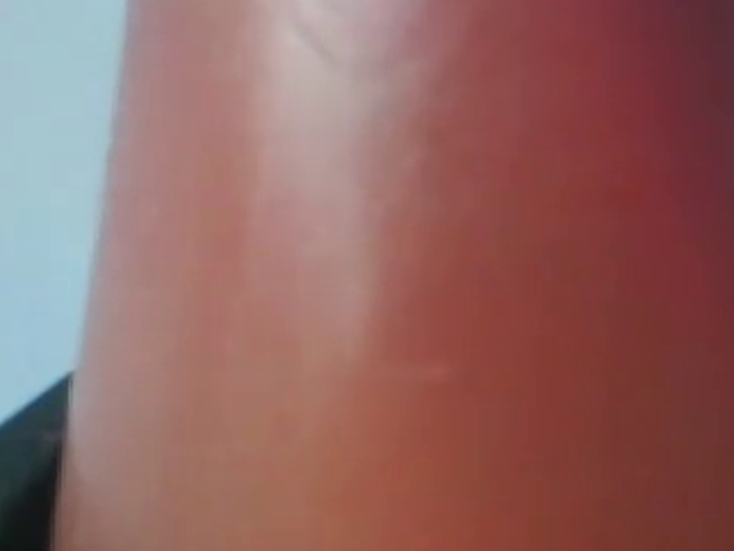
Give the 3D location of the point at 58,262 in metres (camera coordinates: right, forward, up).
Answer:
(-0.099, 0.373, 0.005)

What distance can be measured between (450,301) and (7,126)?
0.993ft

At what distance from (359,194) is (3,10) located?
292 millimetres

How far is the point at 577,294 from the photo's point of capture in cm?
7.6

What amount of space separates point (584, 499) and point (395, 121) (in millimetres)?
29

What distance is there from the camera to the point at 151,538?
84mm

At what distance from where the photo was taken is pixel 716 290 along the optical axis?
0.078m

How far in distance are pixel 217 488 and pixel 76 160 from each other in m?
0.301

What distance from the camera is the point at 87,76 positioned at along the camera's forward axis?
35.8cm

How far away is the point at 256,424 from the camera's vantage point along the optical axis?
80 mm

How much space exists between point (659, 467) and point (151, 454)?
0.120 ft

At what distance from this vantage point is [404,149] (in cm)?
7.7

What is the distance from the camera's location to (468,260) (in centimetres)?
7.6

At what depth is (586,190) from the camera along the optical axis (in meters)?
0.076

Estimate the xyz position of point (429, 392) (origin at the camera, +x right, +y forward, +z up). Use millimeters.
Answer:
(4, 76, -8)

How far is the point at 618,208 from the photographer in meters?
0.076

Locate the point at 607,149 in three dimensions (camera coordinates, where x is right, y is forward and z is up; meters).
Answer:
(0.017, 0.076, 0.009)
